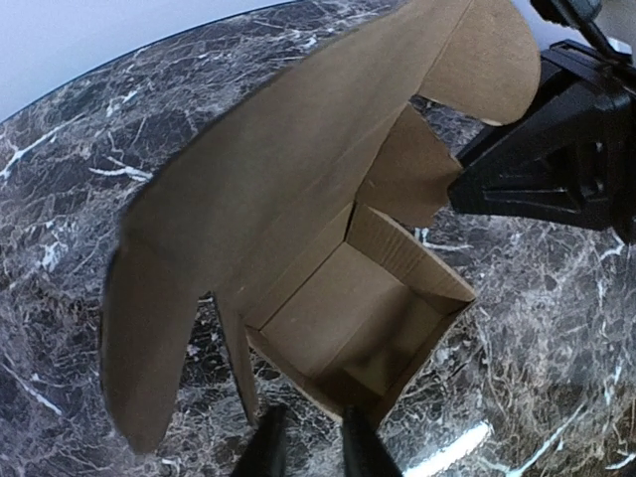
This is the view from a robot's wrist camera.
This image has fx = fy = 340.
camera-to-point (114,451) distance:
0.201 m
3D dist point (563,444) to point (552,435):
0.020 m
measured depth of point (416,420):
0.221 m
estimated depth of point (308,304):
0.251 m
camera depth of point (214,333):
0.241 m
